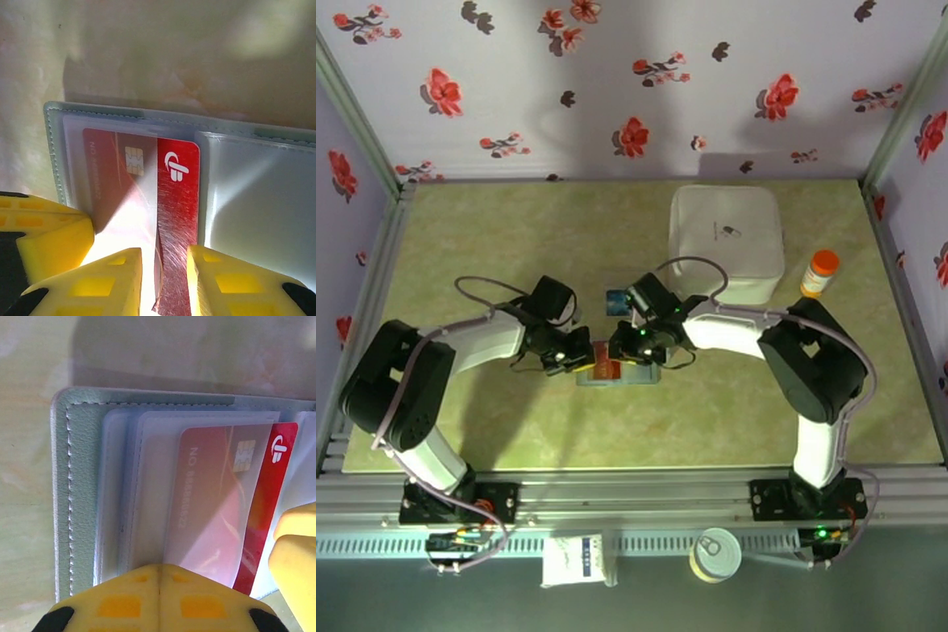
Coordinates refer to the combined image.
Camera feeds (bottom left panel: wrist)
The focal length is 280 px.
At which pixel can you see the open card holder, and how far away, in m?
(81,487), 0.074 m

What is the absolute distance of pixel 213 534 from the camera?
0.100m

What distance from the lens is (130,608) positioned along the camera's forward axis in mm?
66

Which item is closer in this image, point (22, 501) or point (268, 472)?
point (22, 501)

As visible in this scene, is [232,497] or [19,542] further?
[232,497]

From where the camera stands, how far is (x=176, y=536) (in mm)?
90

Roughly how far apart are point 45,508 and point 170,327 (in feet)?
0.197

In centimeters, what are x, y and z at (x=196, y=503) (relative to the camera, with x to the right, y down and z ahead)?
(1.2, 0.9, 9.0)

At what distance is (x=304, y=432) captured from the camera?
0.111 metres

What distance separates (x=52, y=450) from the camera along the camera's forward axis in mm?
71

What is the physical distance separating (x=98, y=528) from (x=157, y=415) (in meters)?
0.035

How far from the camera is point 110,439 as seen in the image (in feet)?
0.234

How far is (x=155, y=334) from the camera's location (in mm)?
74

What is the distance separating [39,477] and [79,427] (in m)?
0.017

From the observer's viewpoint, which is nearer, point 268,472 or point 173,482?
point 173,482

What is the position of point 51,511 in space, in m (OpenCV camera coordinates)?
(-0.030, 0.010, 0.078)

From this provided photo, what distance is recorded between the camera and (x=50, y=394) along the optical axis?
67 mm
